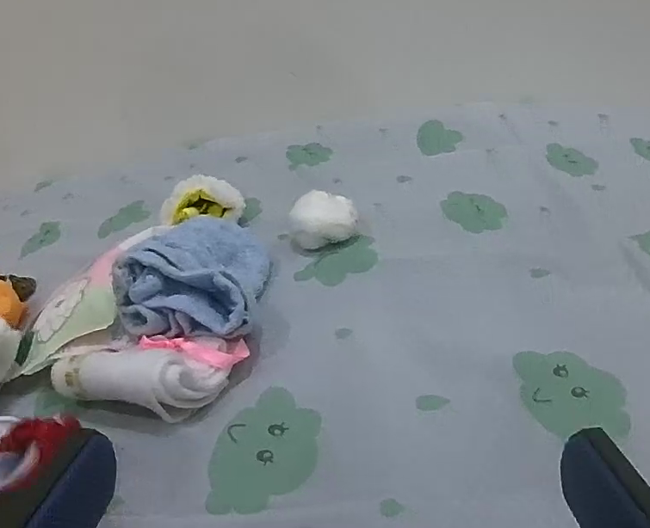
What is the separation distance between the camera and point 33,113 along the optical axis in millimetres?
550

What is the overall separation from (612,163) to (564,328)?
0.741 ft

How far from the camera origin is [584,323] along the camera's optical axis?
232mm

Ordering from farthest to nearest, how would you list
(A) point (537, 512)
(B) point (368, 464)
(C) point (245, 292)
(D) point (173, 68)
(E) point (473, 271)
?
(D) point (173, 68) > (E) point (473, 271) > (C) point (245, 292) > (B) point (368, 464) > (A) point (537, 512)

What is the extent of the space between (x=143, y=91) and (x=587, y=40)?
1.587ft

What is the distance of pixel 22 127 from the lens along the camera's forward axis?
558 mm

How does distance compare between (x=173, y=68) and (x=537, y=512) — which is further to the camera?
(x=173, y=68)

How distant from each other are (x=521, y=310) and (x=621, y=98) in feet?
1.314

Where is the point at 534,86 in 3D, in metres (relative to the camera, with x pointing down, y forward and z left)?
(-0.190, 0.513, -0.221)

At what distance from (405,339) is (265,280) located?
9.7cm

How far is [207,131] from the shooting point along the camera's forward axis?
56.3cm

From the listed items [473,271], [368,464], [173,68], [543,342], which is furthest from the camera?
[173,68]

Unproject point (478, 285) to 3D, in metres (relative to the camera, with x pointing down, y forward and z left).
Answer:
(0.011, 0.276, -0.082)

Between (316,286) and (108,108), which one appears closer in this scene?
(316,286)

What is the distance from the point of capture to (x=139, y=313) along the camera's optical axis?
24.0cm

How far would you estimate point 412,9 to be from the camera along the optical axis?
0.484 metres

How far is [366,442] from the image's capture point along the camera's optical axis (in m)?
0.197

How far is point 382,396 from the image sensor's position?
0.217 m

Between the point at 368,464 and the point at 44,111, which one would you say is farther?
the point at 44,111

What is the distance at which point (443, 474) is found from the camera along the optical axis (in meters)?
0.177

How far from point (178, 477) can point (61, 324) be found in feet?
0.379

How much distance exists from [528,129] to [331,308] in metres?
0.305

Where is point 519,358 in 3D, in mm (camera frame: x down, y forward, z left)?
(41, 222, -86)
